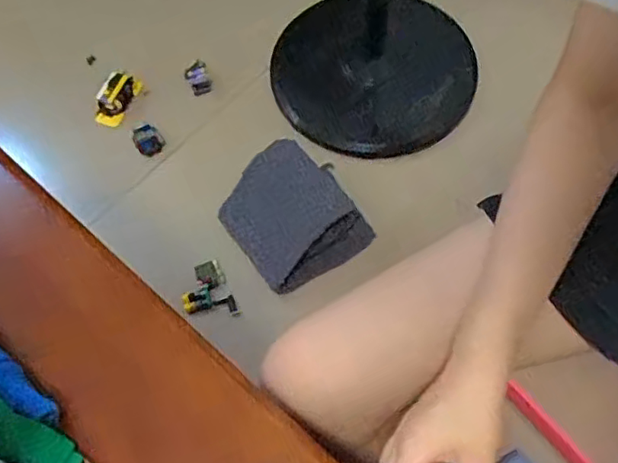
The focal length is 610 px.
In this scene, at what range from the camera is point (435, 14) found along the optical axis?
1.120 metres

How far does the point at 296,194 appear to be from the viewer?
3.185 ft

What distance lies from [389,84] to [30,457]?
2.916ft

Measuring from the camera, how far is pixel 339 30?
1.127 metres

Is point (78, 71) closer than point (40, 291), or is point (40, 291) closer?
point (40, 291)

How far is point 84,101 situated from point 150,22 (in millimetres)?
571

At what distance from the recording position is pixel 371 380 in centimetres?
47.9

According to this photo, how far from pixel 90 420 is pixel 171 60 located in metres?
1.409

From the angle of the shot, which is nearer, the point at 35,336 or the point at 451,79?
the point at 35,336

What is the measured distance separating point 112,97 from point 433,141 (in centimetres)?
59.1

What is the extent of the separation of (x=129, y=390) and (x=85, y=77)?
88.2 cm

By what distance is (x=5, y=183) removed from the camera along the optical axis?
0.547m

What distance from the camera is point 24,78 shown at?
118.9cm

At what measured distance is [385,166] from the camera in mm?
1105

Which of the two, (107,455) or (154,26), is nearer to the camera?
(107,455)

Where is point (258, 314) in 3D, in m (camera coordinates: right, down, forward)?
(-0.082, 0.136, 1.003)

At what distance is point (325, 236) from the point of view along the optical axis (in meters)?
0.938

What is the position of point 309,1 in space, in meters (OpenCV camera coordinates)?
(0.003, -0.701, 1.858)

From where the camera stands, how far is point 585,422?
0.971 metres

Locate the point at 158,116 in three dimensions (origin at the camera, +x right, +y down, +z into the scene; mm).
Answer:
(-276, -210, 1121)

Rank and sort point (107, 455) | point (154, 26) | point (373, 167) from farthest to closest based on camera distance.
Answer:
1. point (154, 26)
2. point (373, 167)
3. point (107, 455)

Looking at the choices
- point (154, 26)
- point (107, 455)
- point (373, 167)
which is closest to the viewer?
point (107, 455)

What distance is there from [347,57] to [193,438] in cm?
84.3
